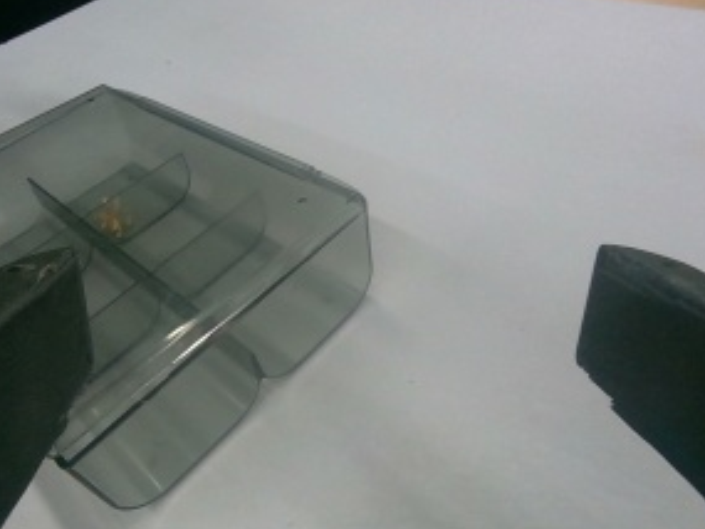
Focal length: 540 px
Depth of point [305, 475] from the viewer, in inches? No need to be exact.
roughly 7 inches
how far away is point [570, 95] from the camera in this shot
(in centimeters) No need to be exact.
roughly 30 centimeters
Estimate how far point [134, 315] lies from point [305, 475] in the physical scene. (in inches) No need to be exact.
roughly 4 inches
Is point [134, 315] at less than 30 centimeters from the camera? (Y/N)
Y
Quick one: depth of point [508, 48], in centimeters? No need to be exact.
roughly 34 centimeters
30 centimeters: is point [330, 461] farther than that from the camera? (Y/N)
N
